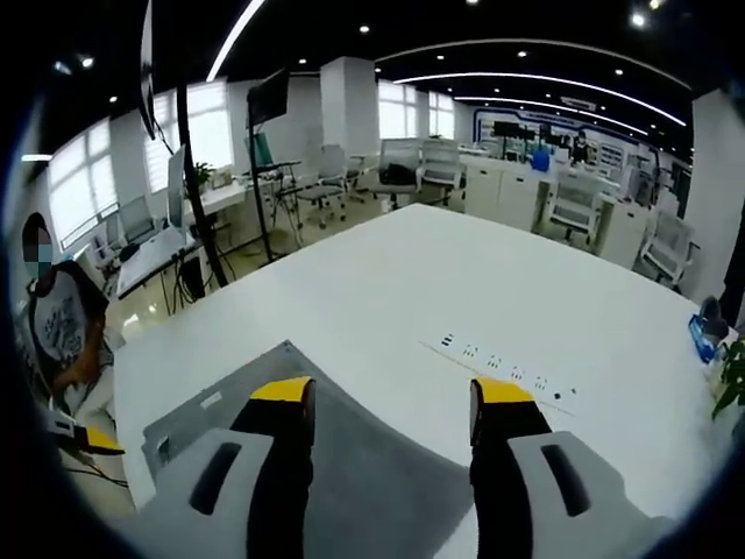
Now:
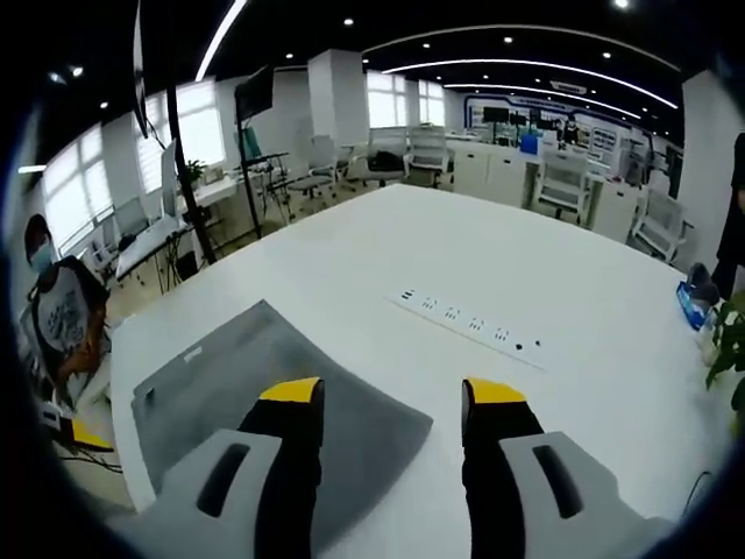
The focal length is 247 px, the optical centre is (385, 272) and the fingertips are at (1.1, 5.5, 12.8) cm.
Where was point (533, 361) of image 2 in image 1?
[565, 408]
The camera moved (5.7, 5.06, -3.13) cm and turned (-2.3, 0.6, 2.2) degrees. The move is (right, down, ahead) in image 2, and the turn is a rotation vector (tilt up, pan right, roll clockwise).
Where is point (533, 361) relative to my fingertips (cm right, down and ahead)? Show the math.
Match in image 1: (565, 408)
Lens distortion: too large to triangulate
Depth by eye ~ 27.9 cm
Right of the camera ~ 20.4 cm
Down from the camera ~ 12.2 cm
Offset = (right, down, depth) - fingertips = (20.4, 12.2, 27.9) - (1.1, 5.5, 12.8) = (19.3, 6.7, 15.1) cm
Between the fingers? no
